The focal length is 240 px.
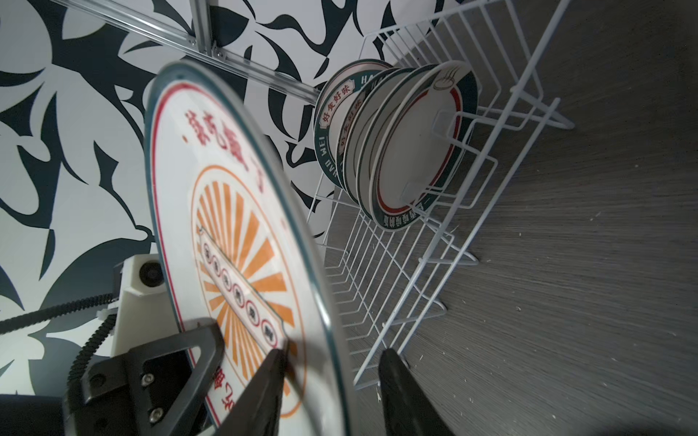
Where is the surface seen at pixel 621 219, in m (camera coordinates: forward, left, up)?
(0.190, -0.223, 0.001)

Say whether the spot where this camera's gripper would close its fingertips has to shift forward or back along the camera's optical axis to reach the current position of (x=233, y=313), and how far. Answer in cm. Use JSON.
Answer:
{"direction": "forward", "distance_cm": 3.1}

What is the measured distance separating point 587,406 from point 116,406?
1.109 ft

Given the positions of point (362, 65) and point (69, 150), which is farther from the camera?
point (69, 150)

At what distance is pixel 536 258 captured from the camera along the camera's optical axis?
0.237 m

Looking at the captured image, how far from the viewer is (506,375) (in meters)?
0.243

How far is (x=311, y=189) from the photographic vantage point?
763 millimetres

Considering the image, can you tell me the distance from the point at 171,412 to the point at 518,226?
325 mm

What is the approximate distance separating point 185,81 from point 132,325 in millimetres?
180

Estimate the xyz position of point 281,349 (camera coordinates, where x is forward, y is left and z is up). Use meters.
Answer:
(0.094, 0.021, -0.047)

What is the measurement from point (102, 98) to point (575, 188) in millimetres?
861

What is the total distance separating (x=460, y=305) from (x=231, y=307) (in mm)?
275

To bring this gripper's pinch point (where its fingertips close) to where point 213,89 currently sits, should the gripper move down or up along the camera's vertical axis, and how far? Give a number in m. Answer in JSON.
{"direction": "up", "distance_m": 0.092}

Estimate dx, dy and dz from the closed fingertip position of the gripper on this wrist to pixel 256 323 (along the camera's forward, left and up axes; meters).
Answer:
(0.013, 0.036, 0.008)

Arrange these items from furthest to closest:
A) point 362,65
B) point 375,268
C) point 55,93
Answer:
1. point 55,93
2. point 375,268
3. point 362,65

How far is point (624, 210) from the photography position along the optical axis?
18.9cm

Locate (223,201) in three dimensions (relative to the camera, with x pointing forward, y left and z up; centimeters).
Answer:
(10.7, 4.9, 0.8)

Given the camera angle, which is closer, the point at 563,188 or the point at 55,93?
the point at 563,188

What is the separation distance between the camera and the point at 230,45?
63.7 centimetres

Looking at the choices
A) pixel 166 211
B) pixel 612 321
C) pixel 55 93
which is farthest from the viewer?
pixel 55 93

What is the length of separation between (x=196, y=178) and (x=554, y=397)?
31.4 cm

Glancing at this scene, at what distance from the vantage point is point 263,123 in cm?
70.0

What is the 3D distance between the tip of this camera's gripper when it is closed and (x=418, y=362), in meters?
0.304

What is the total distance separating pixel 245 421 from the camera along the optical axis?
0.061 metres

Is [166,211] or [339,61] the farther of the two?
[339,61]

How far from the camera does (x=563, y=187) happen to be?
0.226m

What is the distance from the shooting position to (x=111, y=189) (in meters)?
0.578
